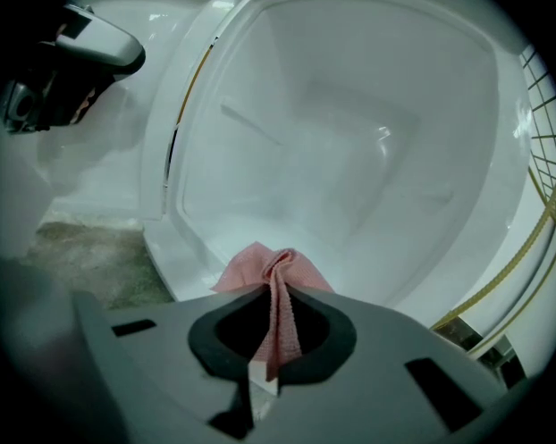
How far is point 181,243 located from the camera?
14.9 cm

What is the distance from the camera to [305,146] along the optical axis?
22.1cm

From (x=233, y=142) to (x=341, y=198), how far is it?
18.5cm

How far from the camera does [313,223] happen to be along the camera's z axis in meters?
0.241

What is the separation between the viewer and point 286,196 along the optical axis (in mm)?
257

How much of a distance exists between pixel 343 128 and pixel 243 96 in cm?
16.1

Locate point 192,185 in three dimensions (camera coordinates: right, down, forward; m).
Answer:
(-0.111, -0.047, 0.155)

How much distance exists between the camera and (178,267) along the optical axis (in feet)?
0.401

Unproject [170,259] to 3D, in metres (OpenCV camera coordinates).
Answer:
(-0.120, 0.042, 0.125)

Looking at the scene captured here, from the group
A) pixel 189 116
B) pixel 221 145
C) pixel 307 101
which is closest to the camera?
pixel 189 116

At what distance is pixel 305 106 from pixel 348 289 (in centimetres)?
35.1

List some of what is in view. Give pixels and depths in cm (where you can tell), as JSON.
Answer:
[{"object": "cabinet", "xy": [350, 156], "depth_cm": 18.8}, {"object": "pink cloth", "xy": [265, 272]}]

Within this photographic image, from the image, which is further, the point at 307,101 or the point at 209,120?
the point at 307,101

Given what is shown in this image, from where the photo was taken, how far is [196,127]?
4.62 inches

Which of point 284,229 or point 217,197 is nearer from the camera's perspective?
point 217,197

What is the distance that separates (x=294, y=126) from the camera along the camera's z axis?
22.0 centimetres

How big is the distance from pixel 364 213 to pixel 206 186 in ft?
0.787

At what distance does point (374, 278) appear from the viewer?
0.197m
